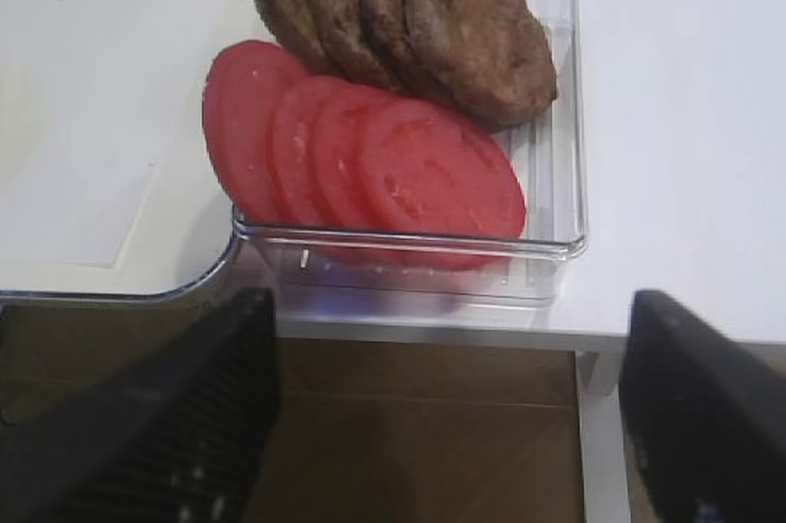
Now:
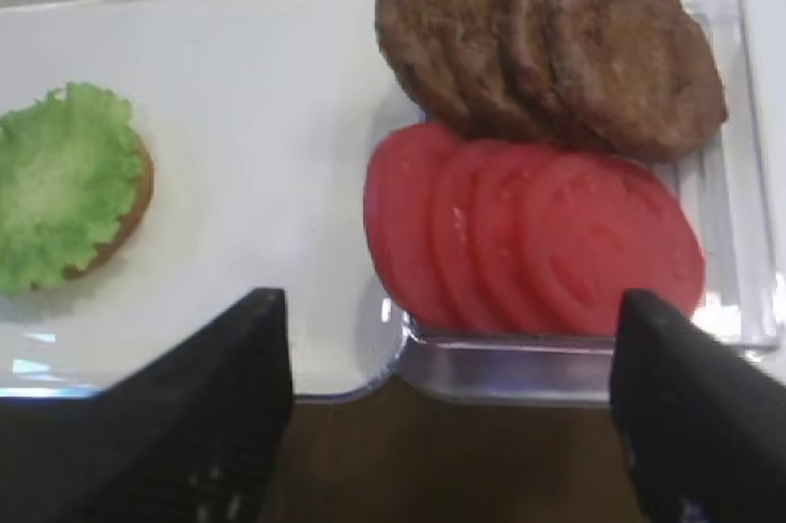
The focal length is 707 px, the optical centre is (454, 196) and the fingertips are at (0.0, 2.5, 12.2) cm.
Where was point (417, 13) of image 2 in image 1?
out of view
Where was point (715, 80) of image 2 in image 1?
[548, 65]
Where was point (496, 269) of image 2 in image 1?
[331, 178]
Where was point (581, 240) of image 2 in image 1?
[416, 168]
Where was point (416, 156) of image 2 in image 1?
[266, 69]
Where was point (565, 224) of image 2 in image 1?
[403, 153]
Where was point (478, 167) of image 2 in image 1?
[326, 96]
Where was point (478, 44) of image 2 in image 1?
out of view
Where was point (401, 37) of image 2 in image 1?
out of view
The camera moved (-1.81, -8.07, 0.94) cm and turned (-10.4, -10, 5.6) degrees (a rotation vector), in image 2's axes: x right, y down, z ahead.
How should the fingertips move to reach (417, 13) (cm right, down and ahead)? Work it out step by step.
Match in image 1: out of view, so can't triangulate
Estimated depth ≈ 28.5 cm
Right of the camera = (x - centre x) × depth / focal length = (417 - 454) × 28.5 / 707 = -1.5 cm
Down from the camera = (y - centre y) × depth / focal length = (13 - 196) × 28.5 / 707 = -7.4 cm
From the fingertips = (right, down, depth) - fingertips = (-1.5, -7.4, 28.5) - (0.0, 2.5, 12.2) = (-1.5, -9.9, 16.3) cm
Between the fingers? no
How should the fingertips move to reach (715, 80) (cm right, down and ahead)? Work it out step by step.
Match in image 1: (548, 65)
Lens distortion: small
With the camera's turn undone = (548, 65) rotated by (10.4, 10, -5.6) degrees = (666, -98)
Parallax in y = -98 - 80 = -178 px
Pixels from centre = -98 - 196 = -294 px
Depth = (focal length × move down - pixels from centre × move ahead) / parallax = (707 × (-8.07) - (-294) × 0.94) / (-178) = (-5705.49 - (-276.36)) / (-178) = -5429.13 / (-178) = 30.5 cm
Right of the camera = (x - centre x) × depth / focal length = (715 - 454) × 30.5 / 707 = 11.3 cm
Down from the camera = (y - centre y) × depth / focal length = (80 - 196) × 30.5 / 707 = -5.0 cm
From the fingertips = (right, down, depth) - fingertips = (11.3, -5.0, 30.5) - (0.0, 2.5, 12.2) = (11.3, -7.5, 18.3) cm
Between the fingers? no
